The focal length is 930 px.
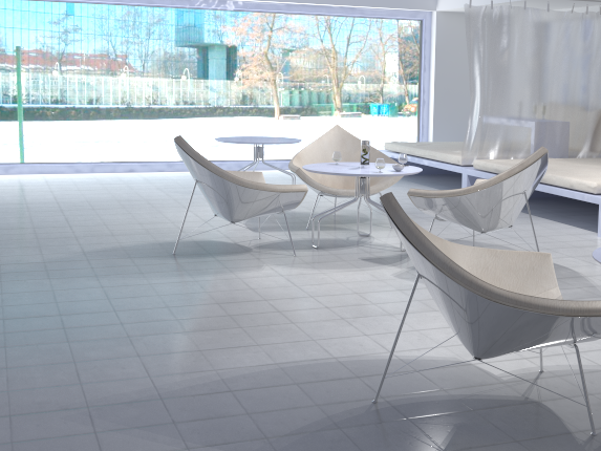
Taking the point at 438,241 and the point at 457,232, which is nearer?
the point at 438,241

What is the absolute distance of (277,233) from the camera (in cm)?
686

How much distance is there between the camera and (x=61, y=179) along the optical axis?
1000cm

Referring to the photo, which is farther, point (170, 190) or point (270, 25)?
point (270, 25)

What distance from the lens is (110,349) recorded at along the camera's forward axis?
4.00 metres

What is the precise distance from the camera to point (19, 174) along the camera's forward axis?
10426mm

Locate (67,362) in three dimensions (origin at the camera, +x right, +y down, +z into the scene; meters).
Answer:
(-0.92, 0.54, 3.83)

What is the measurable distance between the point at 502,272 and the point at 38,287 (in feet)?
8.64

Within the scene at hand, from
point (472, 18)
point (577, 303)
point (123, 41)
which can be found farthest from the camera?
point (123, 41)

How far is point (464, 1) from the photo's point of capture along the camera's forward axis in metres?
10.8

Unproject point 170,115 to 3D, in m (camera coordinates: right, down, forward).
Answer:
(-1.71, -1.46, 12.48)

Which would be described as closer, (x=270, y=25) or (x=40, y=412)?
(x=40, y=412)

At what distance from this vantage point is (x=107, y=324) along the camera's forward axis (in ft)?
14.4

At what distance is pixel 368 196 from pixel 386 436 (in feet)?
11.3

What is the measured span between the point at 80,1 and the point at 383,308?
6961 millimetres

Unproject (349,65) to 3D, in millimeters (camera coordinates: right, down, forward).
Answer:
(700, -2276, 13130)

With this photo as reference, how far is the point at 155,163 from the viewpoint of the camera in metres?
10.9

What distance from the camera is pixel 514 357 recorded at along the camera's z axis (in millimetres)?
3886

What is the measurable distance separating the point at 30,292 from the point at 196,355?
147 cm

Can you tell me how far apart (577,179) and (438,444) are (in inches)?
180

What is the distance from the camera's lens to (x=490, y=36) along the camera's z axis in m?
8.71

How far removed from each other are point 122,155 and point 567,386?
9582mm

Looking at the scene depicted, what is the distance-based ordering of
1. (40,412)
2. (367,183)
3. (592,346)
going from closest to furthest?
(40,412), (592,346), (367,183)
